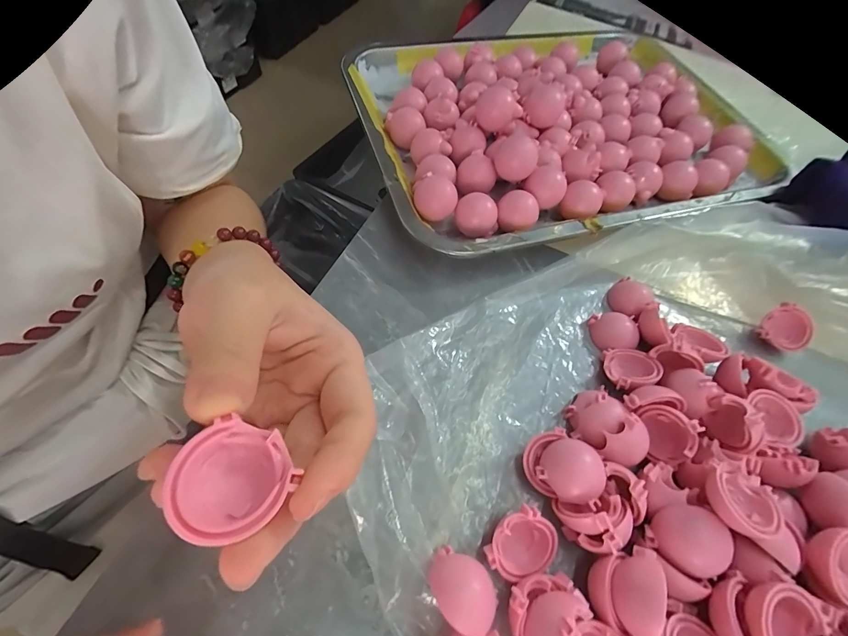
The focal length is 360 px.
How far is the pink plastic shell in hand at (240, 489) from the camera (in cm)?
9.7
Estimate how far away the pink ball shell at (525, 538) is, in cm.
16.0
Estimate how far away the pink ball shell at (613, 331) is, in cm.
23.0
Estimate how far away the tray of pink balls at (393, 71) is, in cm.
31.8
